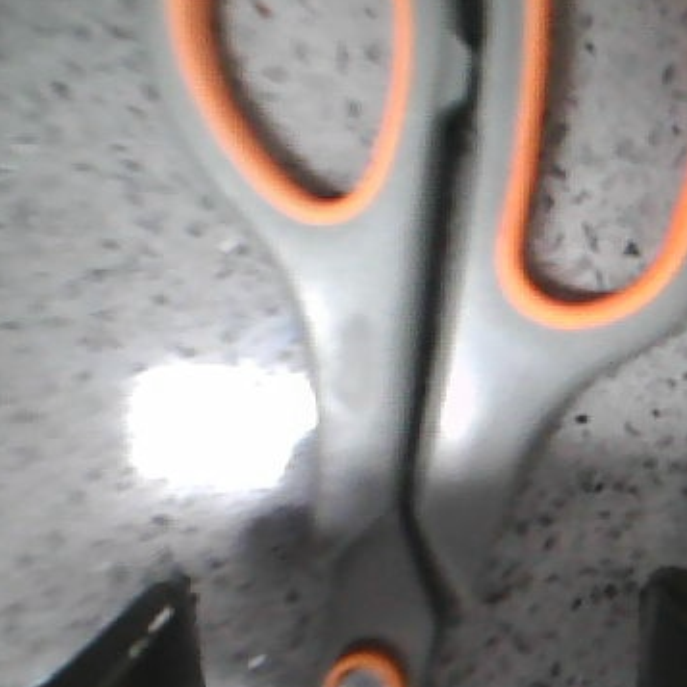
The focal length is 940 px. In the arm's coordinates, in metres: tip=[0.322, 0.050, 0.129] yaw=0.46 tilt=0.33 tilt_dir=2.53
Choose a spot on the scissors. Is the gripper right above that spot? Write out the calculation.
Scissors: at (445, 355)
Spot straight below the gripper: (434, 616)
Gap right in the image ~ 0.003 m
Gap up in the image ~ 0.036 m
Image right, in the arm's axes = (cos(yaw), sin(yaw)) = (cos(0.46), sin(0.46)) = (0.896, 0.444)
Image up, in the arm's axes = (-sin(yaw), cos(yaw)) = (-0.444, 0.896)
Move = gap right * image right + gap up * image up = 0.003 * (0.896, 0.444) + 0.036 * (-0.444, 0.896) = (-0.013, 0.034) m
Target = tip + move = (0.322, 0.050) + (-0.013, 0.034) = (0.309, 0.084) m
Length of the move = sqrt((-0.013)**2 + 0.034**2) = 0.036 m
Lined up (within 0.02 m)? 0.036 >= 0.02, so no
